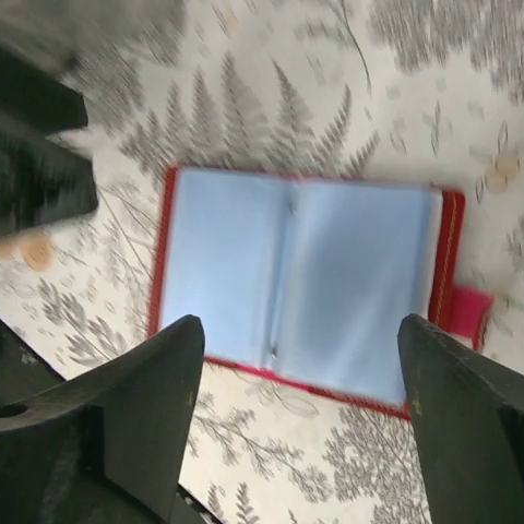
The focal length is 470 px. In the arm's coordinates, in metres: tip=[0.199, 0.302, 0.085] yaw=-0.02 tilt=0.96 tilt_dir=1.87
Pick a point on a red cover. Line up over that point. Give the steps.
Red cover: pixel (469, 328)
Where the gripper would land: (364, 309)
Error right in the picture: about 0.044 m
Error up in the picture: about -0.008 m
Picture right, in the arm's axes = (cos(yaw), sin(yaw)) = (cos(-0.02), sin(-0.02)) = (1.000, -0.020)
Picture up, in the arm's axes = (-sin(yaw), cos(yaw)) = (0.020, 1.000)
Move = error right * picture right + error up * picture up = 0.044 * (1.000, -0.020) + (-0.008) * (0.020, 1.000) = (0.044, -0.009) m
Target = tip + move = (0.199, 0.302) + (0.044, -0.009) = (0.243, 0.293) m
Distance to move = sqrt(0.044^2 + (-0.009)^2) = 0.045 m
Lined up before moving (within 0.02 m)? 0.045 >= 0.02, so no
